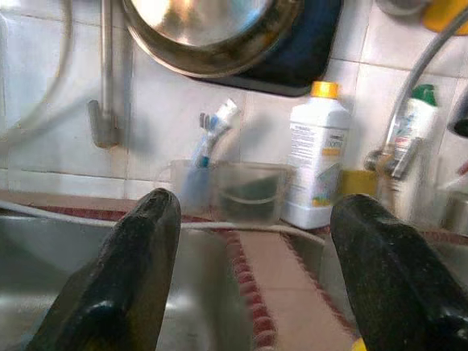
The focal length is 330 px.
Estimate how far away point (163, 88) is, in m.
0.535
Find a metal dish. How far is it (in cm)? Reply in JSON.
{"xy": [219, 46], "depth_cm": 45.6}
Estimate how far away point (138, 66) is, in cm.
52.2
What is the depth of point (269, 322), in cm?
28.6
